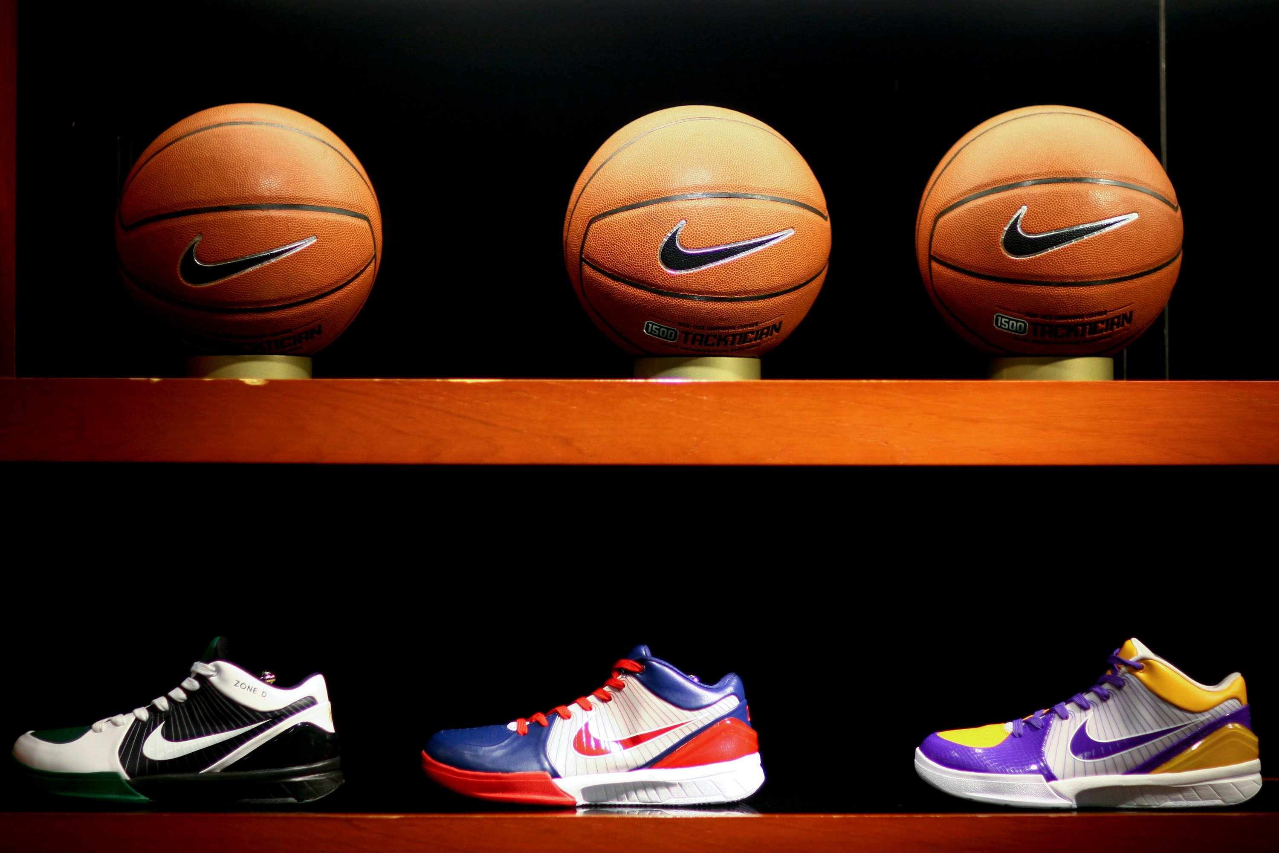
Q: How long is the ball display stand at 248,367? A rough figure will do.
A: 11 cm
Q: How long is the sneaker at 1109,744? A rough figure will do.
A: 30 cm
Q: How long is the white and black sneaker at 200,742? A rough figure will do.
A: 28 cm
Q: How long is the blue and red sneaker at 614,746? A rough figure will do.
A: 30 cm
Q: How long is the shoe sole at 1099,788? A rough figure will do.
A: 30 cm
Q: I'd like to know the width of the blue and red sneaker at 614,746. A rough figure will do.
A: 13 cm
